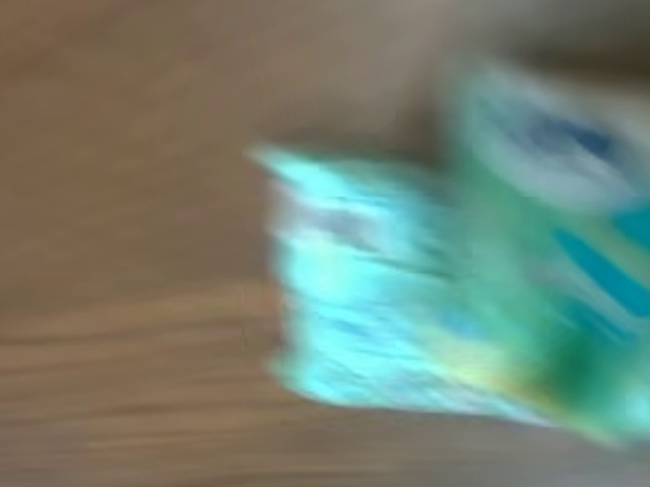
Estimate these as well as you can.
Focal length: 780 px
- more remote of the spot at (147, 313) and the spot at (648, 229): The spot at (147, 313)
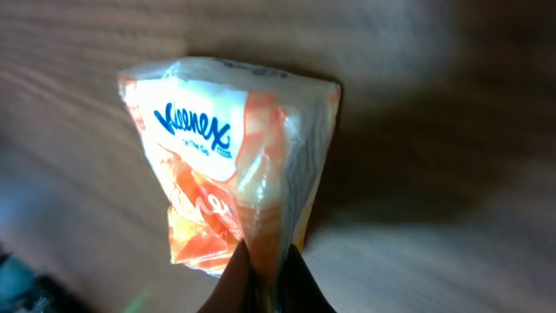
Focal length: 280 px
- more remote of the spot at (477, 216) and the spot at (123, 130): The spot at (123, 130)
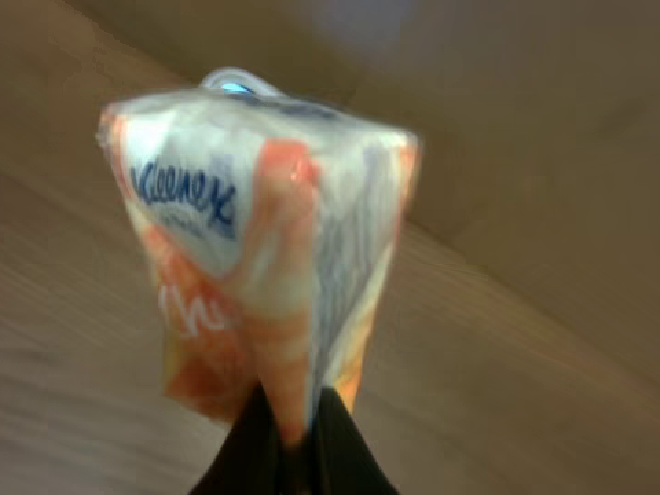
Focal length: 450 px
- more remote of the spot at (458, 470) and the spot at (415, 220): The spot at (415, 220)
